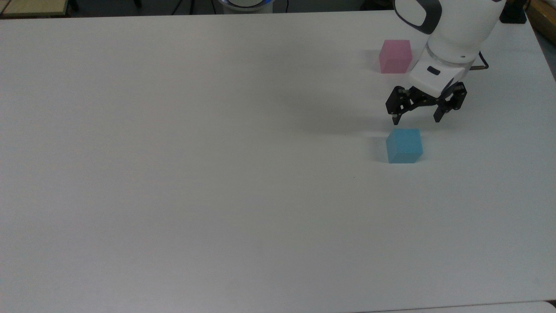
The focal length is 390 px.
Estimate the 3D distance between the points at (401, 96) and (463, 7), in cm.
21.8
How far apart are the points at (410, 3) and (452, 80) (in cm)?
15.2
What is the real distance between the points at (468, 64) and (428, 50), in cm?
7.1
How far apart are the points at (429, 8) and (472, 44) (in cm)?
9.2
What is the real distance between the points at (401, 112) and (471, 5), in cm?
27.8
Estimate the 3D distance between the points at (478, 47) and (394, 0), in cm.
16.0
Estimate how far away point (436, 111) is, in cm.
85.3
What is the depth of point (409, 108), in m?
0.796
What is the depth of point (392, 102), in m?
0.814
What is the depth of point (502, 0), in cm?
56.9
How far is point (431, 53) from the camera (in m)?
0.672
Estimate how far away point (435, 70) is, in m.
0.667
